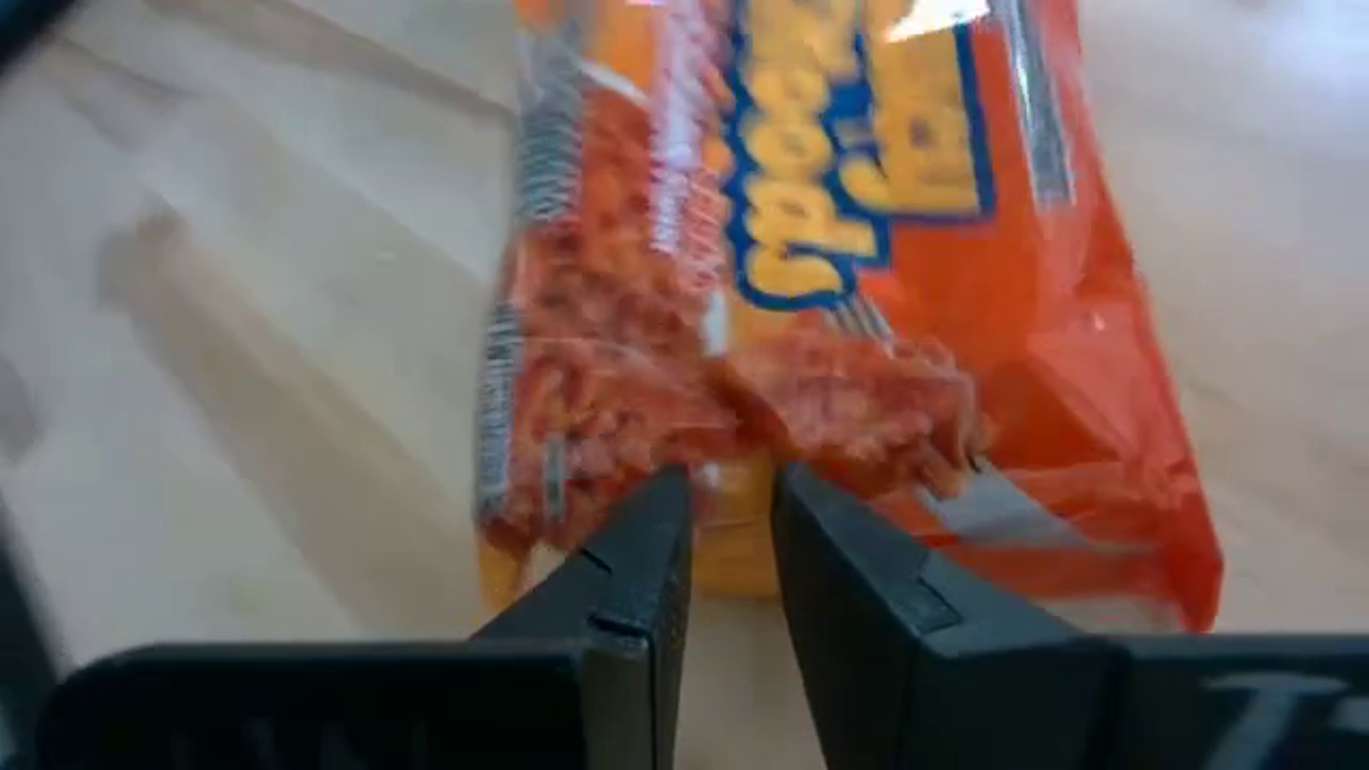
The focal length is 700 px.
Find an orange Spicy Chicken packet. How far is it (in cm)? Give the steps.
Position in the image: (824, 287)
Endpoints: (501, 293), (1147, 314)
Apparent size = sqrt((1147 - 501)^2 + (314 - 293)^2) = 646 px
Real size: about 10.2 cm
Distance = focal length * real size / apparent size = 700 * 10.2 / 646 = 11.1 cm
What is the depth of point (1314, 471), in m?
0.110
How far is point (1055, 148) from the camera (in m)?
0.113
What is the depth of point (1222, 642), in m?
0.036
